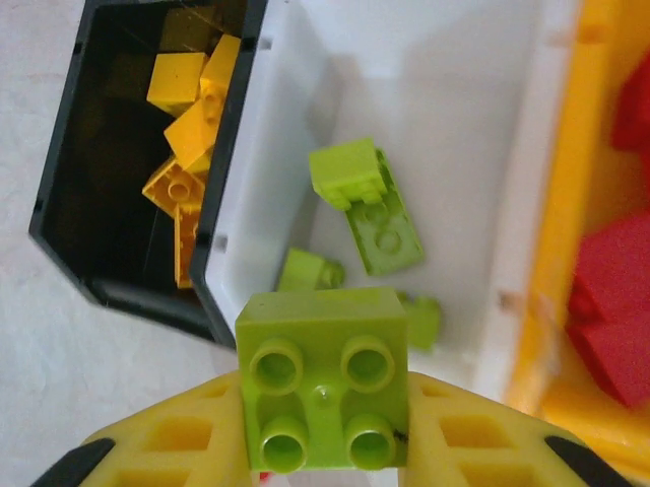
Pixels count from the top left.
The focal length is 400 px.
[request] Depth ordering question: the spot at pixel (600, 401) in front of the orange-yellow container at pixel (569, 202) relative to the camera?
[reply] no
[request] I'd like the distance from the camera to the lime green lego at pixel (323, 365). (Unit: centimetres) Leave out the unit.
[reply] 7.6
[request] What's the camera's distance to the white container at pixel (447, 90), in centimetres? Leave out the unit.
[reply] 21.8
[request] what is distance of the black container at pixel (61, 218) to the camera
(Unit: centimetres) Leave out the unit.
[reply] 22.2
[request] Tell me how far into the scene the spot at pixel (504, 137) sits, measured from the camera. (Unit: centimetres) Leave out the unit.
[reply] 20.5
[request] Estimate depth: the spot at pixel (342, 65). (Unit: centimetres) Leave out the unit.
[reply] 22.5
